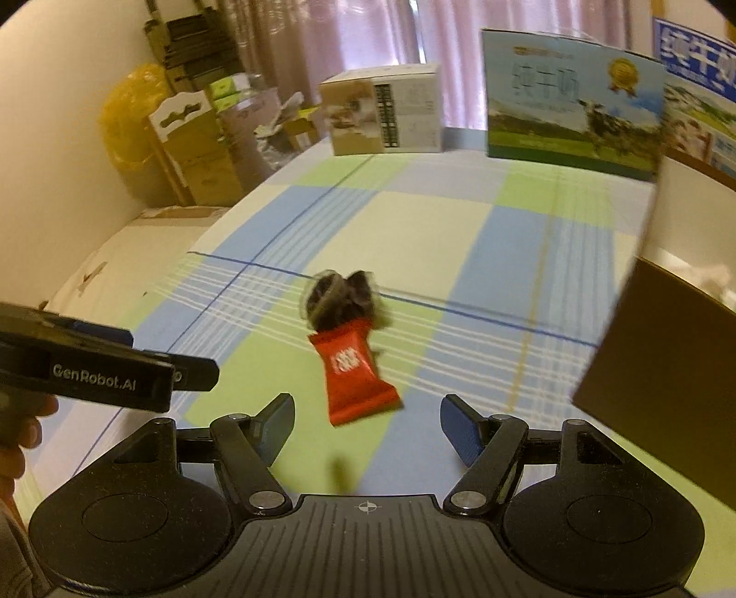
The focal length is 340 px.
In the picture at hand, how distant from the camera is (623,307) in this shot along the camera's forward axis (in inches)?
5.10

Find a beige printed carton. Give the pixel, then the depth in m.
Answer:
[384,115], 0.461 m

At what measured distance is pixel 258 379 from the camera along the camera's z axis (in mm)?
253

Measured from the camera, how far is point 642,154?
0.344 m

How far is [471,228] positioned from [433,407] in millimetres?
207

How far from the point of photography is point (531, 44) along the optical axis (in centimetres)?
30.4

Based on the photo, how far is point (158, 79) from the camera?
101.1 centimetres

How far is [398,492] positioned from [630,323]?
6.07 inches

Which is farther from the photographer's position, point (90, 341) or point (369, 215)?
point (369, 215)

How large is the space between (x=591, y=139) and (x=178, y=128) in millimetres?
1279

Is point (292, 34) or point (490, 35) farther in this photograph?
point (292, 34)

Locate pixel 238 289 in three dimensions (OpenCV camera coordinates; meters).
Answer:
(-0.133, -0.030, 0.336)

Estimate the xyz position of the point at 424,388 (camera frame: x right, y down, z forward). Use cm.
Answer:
(3.8, 4.7, 22.7)

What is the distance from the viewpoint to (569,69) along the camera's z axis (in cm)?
30.7

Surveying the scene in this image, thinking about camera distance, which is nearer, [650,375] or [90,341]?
[90,341]

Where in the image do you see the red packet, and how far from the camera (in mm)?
(354, 376), 217 mm

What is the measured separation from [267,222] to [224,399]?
257 millimetres

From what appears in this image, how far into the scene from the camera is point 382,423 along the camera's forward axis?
214mm

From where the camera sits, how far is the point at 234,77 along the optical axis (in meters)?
1.061
